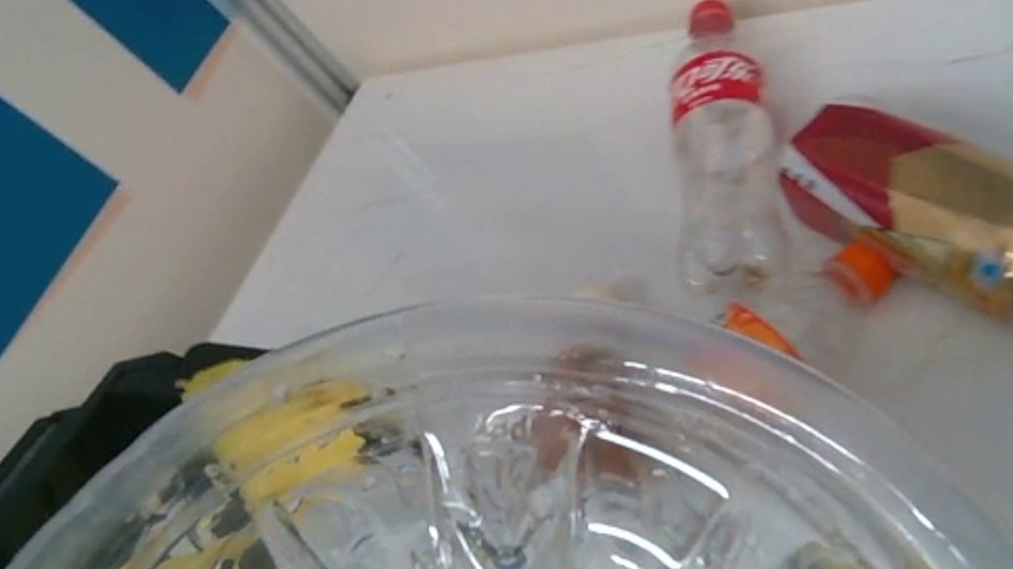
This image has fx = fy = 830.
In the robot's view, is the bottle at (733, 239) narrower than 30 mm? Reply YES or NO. NO
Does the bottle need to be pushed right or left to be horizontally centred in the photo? left
